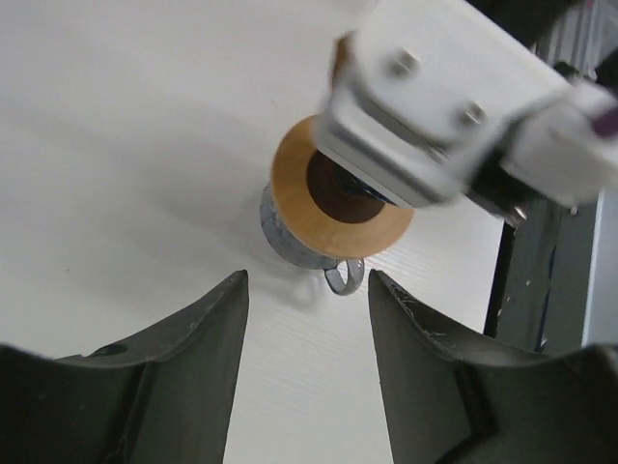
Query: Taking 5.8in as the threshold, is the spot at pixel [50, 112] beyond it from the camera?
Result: yes
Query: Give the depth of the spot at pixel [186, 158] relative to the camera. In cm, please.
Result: 36.5cm
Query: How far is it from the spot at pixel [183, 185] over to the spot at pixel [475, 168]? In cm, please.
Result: 30.9cm
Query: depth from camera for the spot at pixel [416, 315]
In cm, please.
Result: 9.8cm
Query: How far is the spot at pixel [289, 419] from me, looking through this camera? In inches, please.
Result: 13.4in
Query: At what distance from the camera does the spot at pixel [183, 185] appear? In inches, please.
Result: 14.1in
